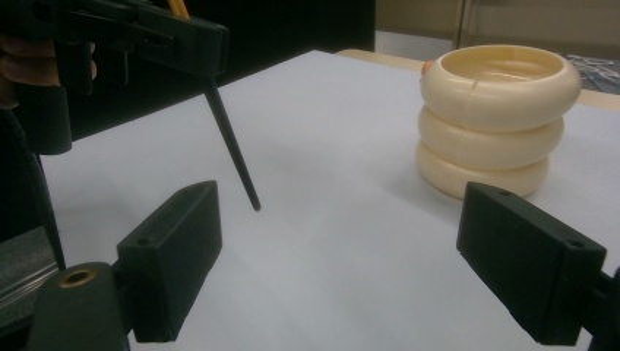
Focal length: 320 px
1. Distance from camera: which is greater, the spot at [293, 110] or the spot at [227, 179]?
the spot at [293, 110]
2. What's the range from the camera to the spot at [348, 29]?
118.5 cm
3. How far off is the spot at [429, 32] from whoever took this picture?
159.8 cm
4. How far into the scene is the spot at [535, 34], counting from the camera?
123.4 cm
5. What depth does the camera see the spot at [379, 132] at?
36.0 cm
6. How far from the spot at [379, 132] is the spot at [429, 32]?
150.4 cm
7. I want to know how far the spot at [242, 221] is from the camera.
27.4 cm
8. Estimate the real-world distance between the spot at [348, 29] and the spot at [242, 221].
110.1 cm
